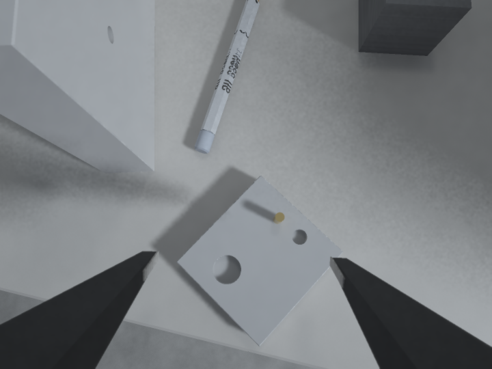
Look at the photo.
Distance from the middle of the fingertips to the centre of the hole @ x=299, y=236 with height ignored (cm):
3.4 cm
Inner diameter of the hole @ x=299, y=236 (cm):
0.9 cm
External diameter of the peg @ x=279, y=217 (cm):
0.5 cm
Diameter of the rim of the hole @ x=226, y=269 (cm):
1.6 cm
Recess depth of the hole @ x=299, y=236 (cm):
0.5 cm
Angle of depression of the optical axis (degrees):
79 degrees
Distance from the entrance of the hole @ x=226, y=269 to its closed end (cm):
0.7 cm
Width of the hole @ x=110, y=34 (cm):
0.7 cm
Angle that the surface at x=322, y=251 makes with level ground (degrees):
0 degrees
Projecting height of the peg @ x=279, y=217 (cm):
1.5 cm
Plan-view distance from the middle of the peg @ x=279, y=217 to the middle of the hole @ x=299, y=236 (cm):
1.6 cm
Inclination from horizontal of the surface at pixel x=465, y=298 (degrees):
0 degrees
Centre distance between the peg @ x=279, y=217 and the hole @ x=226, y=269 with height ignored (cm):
4.0 cm
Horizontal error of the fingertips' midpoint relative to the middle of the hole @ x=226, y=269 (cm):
1.2 cm
